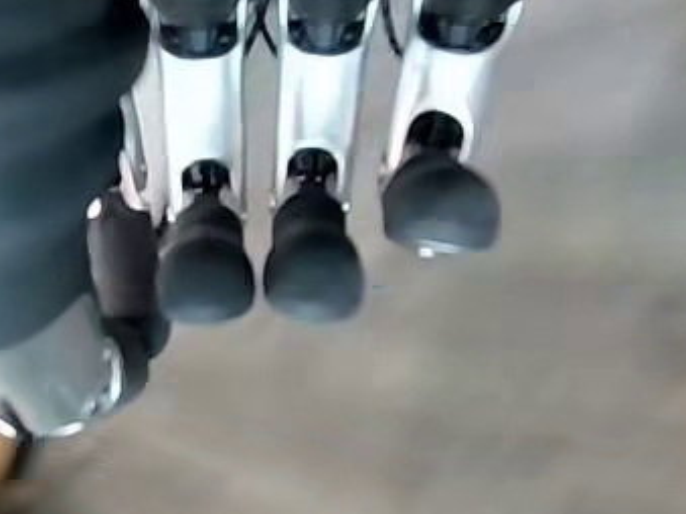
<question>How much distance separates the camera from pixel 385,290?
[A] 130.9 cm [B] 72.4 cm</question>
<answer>B</answer>
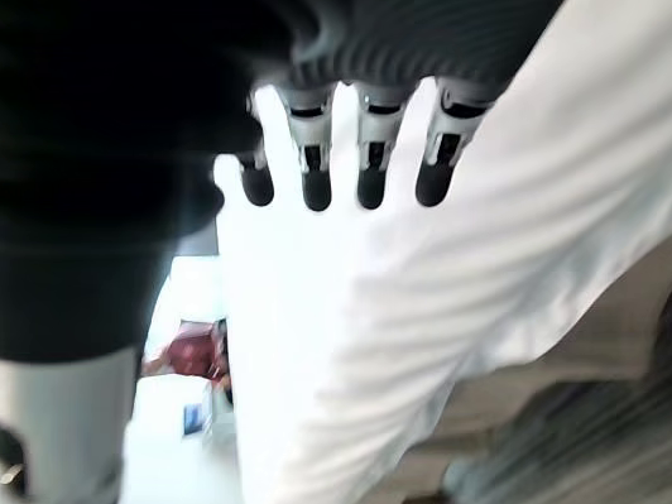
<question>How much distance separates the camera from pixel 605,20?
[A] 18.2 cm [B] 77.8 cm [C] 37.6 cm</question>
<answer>A</answer>
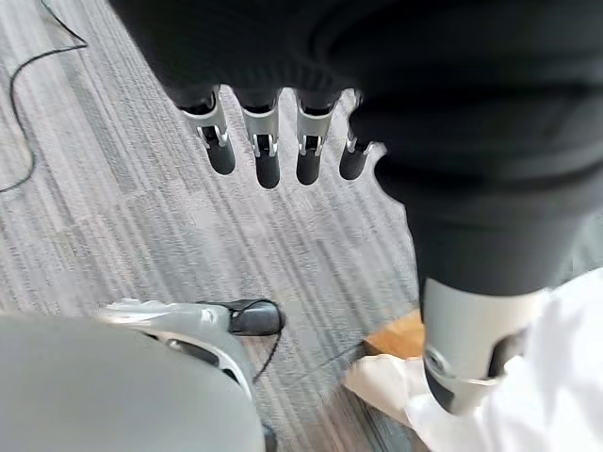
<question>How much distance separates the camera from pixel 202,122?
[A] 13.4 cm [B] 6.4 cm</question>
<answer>A</answer>
